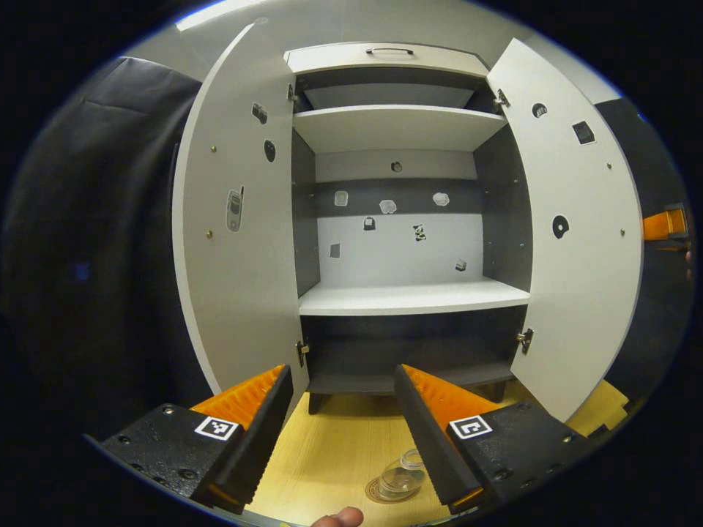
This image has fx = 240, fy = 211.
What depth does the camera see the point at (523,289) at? ~39.1cm
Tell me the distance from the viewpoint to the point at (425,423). ~7.5cm
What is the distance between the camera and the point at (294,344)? ~36.6cm
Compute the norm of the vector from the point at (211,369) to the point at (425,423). ~17.7cm
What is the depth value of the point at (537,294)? ~32.8cm
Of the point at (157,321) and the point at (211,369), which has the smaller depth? the point at (211,369)
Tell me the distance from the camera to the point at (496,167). ~46.0cm
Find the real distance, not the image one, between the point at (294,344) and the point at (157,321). ~52.7cm
